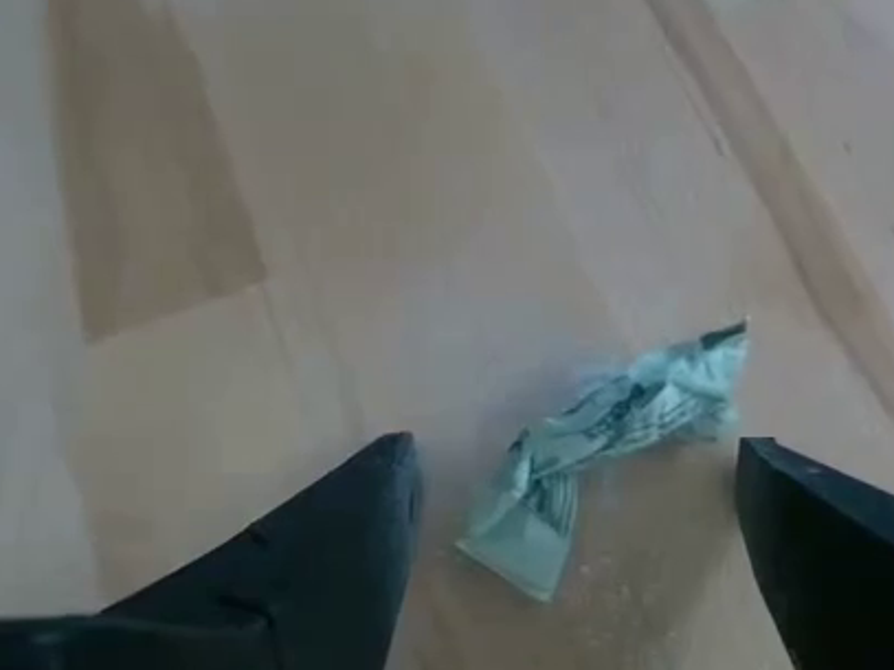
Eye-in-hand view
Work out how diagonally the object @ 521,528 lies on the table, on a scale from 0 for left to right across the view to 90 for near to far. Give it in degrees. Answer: ~40°.
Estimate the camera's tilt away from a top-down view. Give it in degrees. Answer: ~16°.
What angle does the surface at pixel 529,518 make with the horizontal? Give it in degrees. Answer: ~14°.
